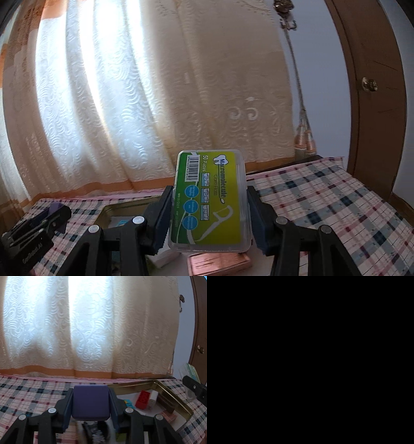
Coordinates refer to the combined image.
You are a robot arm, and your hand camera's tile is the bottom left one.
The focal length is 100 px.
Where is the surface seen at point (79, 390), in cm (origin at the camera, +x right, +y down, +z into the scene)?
(-2.6, 3.3, 10.5)

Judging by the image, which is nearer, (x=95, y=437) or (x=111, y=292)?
(x=95, y=437)

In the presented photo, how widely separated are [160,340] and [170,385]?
21.2 cm

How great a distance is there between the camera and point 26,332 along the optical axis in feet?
0.965

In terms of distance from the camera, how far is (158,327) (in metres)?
0.351

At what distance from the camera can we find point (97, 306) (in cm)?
28.4

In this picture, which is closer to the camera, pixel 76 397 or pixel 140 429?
pixel 140 429

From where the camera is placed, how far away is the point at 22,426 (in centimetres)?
4.3

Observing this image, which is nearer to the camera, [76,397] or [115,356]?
[76,397]

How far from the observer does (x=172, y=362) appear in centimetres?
50.9

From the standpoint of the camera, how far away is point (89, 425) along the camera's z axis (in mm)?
159

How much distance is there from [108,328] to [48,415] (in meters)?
0.299

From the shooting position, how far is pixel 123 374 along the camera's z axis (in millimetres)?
412

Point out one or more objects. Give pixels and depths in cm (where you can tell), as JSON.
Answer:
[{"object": "checked cloth", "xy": [1, 406]}, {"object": "gold-rimmed tray", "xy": [172, 398], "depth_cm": 25.8}, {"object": "lace curtain", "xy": [77, 317]}, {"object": "green block", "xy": [120, 437], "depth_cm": 14.7}, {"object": "dark blue square block", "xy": [91, 401], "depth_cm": 9.8}, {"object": "red brick", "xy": [143, 399], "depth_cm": 26.1}]

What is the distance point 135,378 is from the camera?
17.10 inches

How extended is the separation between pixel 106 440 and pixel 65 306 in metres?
0.346

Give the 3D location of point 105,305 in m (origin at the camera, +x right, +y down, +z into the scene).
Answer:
(0.010, -0.168, 0.286)

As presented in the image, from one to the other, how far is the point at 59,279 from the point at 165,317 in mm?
403
